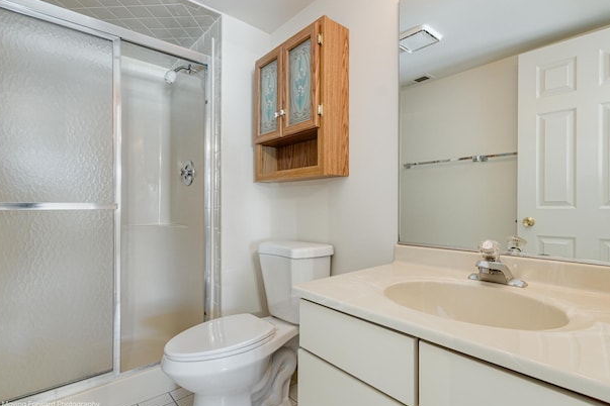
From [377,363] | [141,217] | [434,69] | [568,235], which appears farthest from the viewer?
[141,217]

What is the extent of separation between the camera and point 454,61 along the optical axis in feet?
3.71

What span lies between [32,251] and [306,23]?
6.25 ft

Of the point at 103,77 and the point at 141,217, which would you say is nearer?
the point at 103,77

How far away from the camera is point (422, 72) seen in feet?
3.96

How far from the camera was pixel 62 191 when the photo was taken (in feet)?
5.03

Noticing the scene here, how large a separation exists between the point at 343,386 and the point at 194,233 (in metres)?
1.61

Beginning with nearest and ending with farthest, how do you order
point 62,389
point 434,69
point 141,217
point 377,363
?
point 377,363 → point 434,69 → point 62,389 → point 141,217

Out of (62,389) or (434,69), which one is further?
(62,389)

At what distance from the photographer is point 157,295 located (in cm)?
229

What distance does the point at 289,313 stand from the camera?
146 centimetres

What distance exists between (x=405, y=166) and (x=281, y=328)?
3.04 ft

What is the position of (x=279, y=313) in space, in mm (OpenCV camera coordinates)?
(-128, 566, 1510)

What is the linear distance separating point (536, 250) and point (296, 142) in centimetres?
122

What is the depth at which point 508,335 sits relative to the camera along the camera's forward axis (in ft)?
1.71

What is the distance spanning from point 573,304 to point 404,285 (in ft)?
1.34

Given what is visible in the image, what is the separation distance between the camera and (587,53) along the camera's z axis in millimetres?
820

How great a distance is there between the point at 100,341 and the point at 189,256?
2.25ft

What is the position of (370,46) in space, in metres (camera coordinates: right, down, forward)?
(0.30, -0.72, 1.37)

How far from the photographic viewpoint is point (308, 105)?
56.0 inches

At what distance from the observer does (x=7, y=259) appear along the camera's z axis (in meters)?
1.49

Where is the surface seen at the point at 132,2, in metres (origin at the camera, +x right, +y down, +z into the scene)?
(-0.97, -1.13, 1.69)
